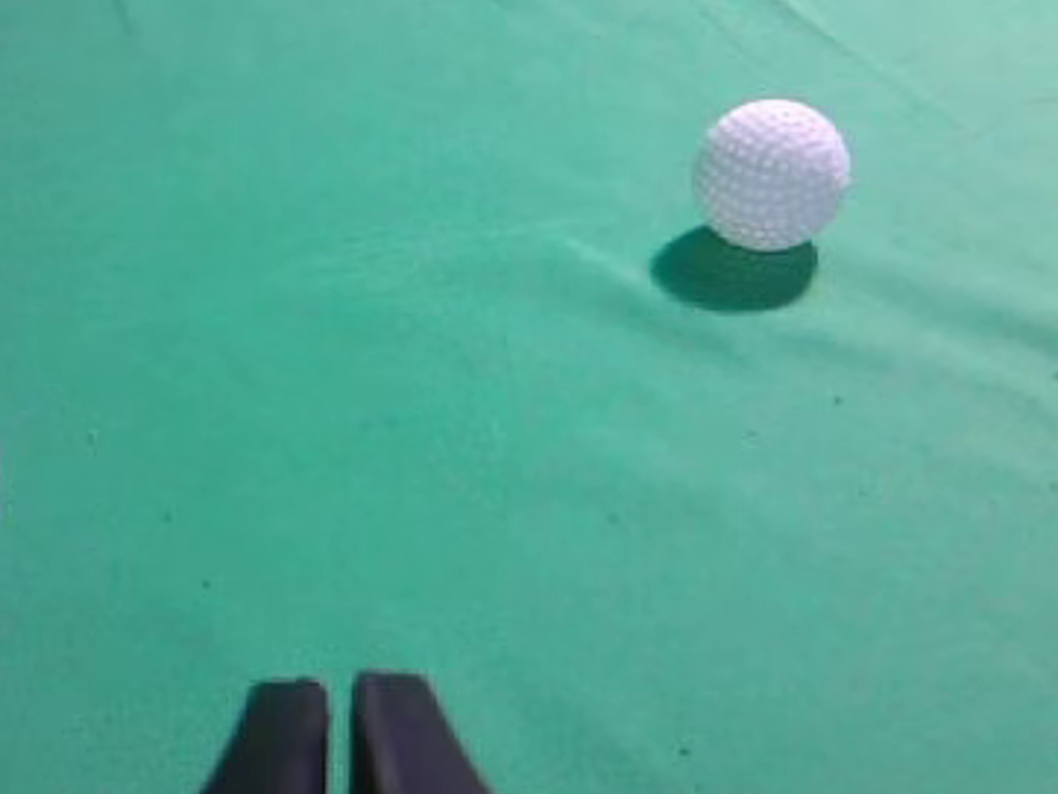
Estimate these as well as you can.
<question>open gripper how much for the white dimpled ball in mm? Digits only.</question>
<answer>38</answer>
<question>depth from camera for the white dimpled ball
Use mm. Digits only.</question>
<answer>369</answer>
